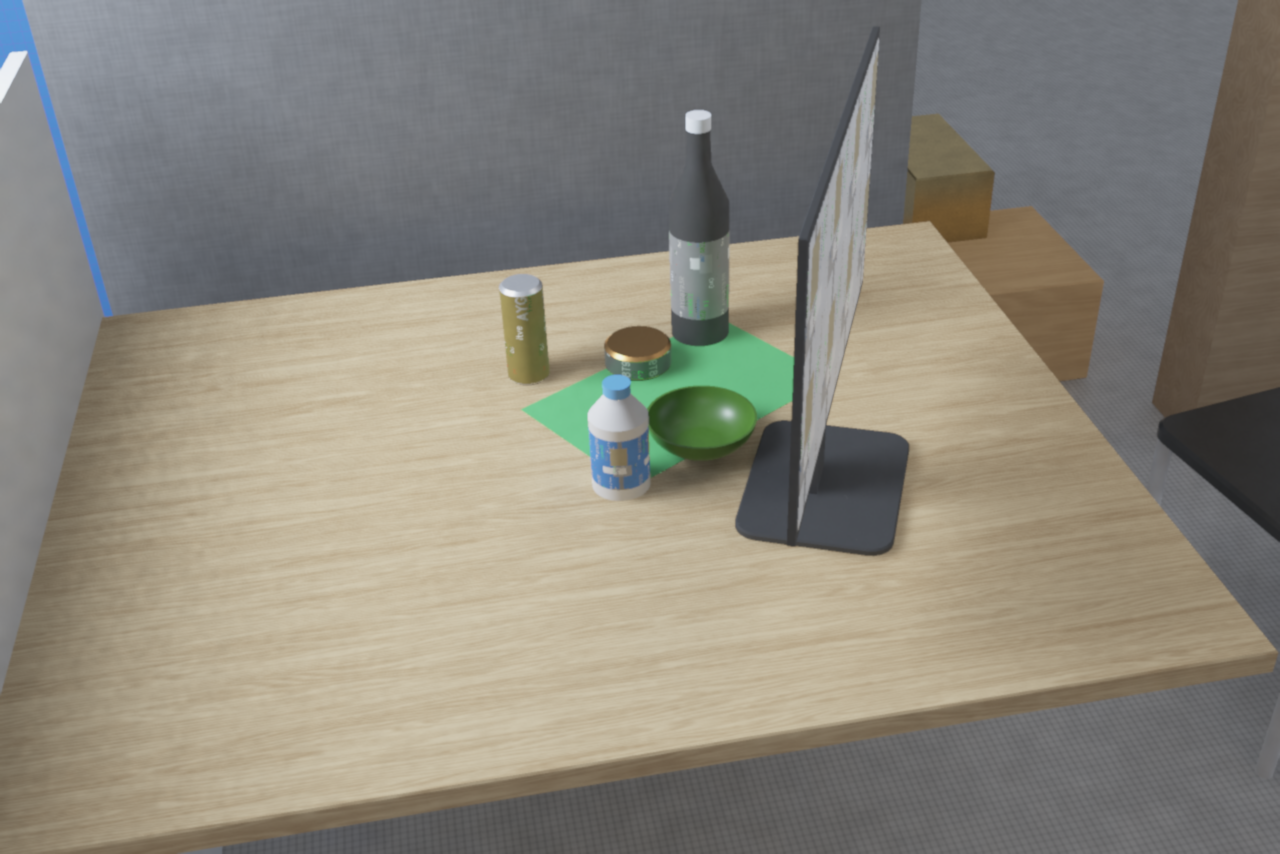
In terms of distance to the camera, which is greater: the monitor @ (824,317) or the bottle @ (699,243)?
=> The bottle lies farther out.
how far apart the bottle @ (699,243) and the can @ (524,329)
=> Looks like 0.8 ft.
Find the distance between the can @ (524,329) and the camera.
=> Roughly 5.5 ft from the viewpoint.
